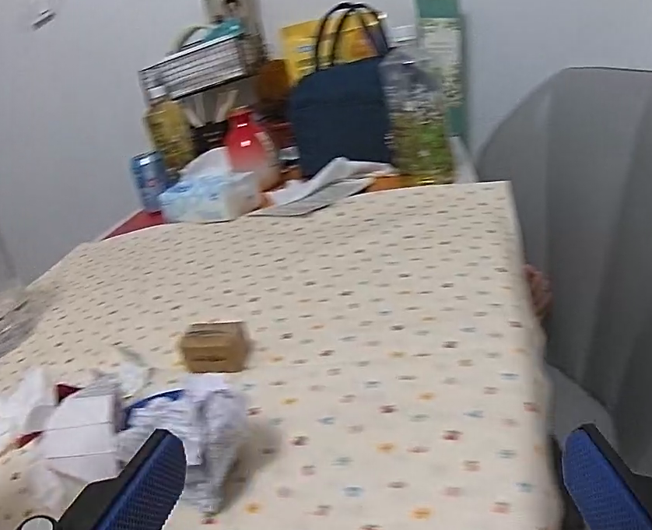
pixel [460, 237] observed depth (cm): 48
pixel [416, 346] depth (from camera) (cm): 33
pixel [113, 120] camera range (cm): 118
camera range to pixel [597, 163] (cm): 58
